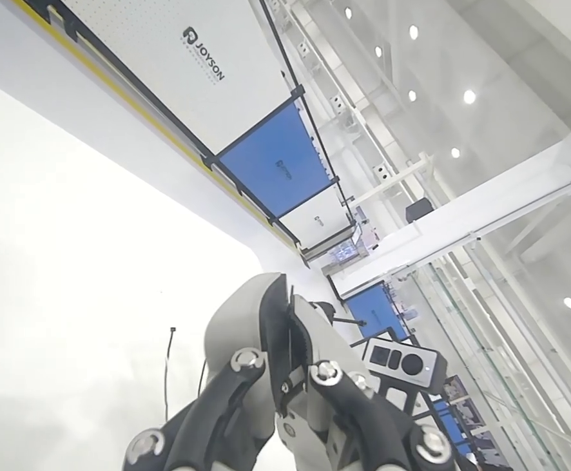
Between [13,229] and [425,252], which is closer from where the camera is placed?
[13,229]

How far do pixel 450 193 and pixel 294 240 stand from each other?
2.924m

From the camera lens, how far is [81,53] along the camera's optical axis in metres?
1.795

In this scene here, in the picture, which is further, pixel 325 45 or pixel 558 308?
pixel 325 45

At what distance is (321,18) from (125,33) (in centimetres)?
551.8

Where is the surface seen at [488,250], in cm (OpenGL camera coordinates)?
(329.1, -26.2, -469.4)

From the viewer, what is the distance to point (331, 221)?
3744 millimetres

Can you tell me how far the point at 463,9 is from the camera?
12.759 feet

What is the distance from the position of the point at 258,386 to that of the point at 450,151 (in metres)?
5.559

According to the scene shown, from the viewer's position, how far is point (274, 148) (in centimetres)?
265.5

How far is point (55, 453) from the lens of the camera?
7.17 inches

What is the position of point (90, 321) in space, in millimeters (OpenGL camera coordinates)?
(-190, -84, -272)

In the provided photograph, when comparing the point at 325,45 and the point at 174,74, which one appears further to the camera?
the point at 325,45

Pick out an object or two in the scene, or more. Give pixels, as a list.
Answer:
- thin dark strand (165, 381)

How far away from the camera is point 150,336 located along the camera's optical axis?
1.067ft

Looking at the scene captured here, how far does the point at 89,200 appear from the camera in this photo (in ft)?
1.201

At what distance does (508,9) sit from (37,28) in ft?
13.351

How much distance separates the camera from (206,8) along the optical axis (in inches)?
72.36
